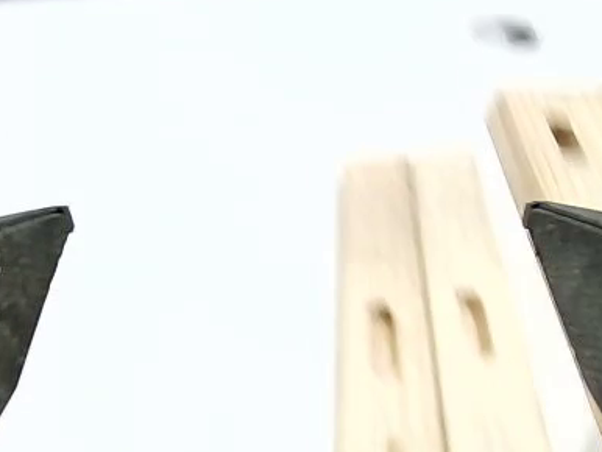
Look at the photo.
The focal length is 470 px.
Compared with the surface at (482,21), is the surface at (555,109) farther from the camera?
no
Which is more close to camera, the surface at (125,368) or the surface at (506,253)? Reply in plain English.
Weighing the surface at (125,368) against the surface at (506,253) for camera distance, the nearer is the surface at (125,368).
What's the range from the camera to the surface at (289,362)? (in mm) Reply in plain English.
Seen from the camera, the surface at (289,362) lies at a depth of 206 mm.
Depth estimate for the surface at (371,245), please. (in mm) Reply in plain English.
The distance between the lens and the surface at (371,245) is 228 mm.
